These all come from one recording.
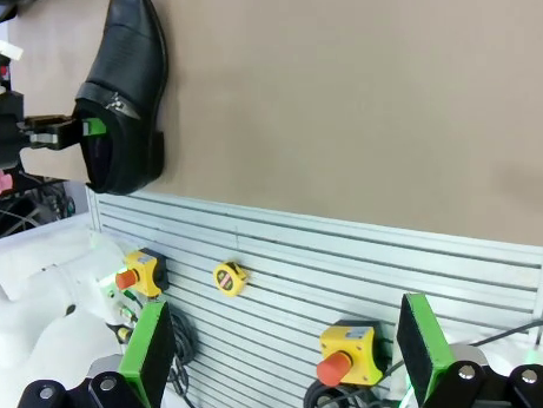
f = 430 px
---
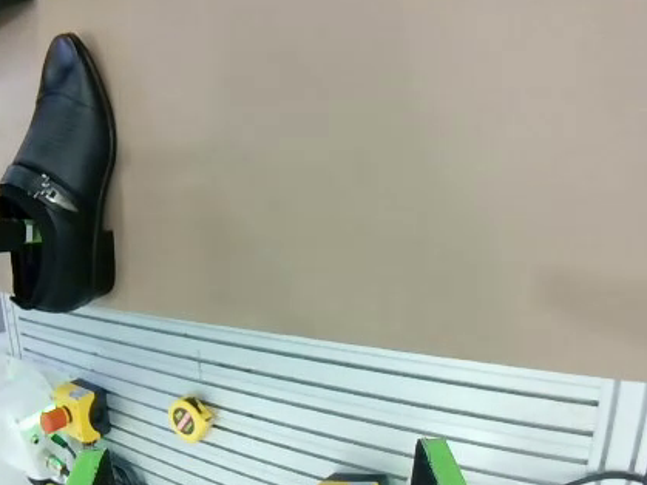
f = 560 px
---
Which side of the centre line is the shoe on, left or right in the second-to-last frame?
Left
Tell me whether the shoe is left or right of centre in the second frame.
Left
